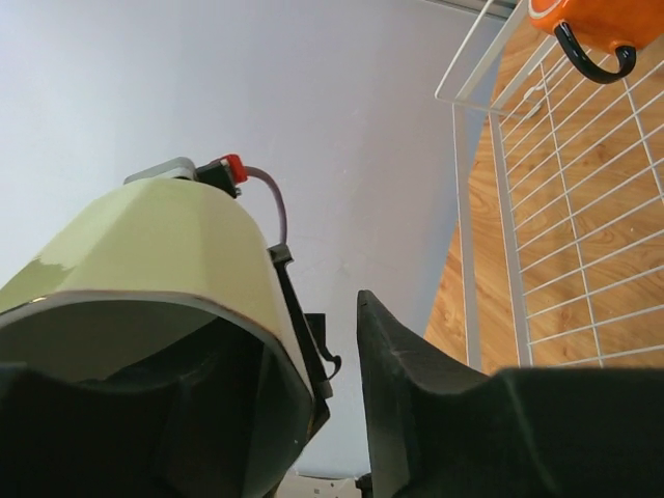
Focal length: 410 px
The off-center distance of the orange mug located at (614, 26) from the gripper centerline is 0.229 metres to the right.
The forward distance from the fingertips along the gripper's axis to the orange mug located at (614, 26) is 0.251 metres.
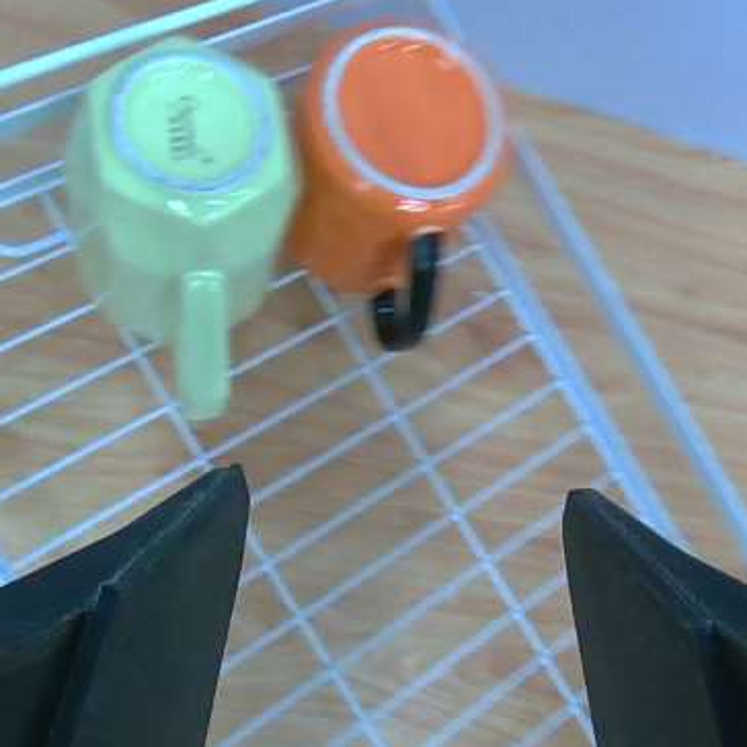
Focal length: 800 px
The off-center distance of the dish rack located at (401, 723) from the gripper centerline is 0.003 metres to the left.
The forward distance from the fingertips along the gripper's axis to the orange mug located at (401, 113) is 0.189 metres.
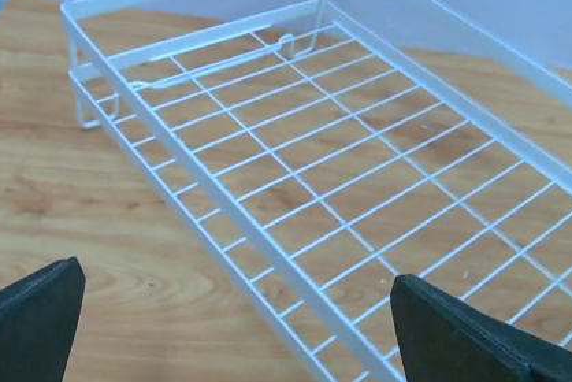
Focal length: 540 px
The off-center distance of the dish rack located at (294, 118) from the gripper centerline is 0.045 metres to the right.
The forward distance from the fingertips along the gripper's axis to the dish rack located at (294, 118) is 0.291 metres.
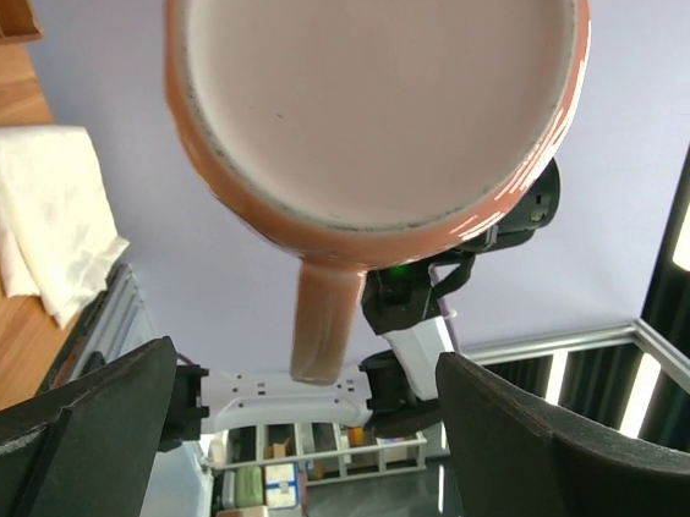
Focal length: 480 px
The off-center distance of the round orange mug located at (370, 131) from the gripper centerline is 0.013 metres to the right.
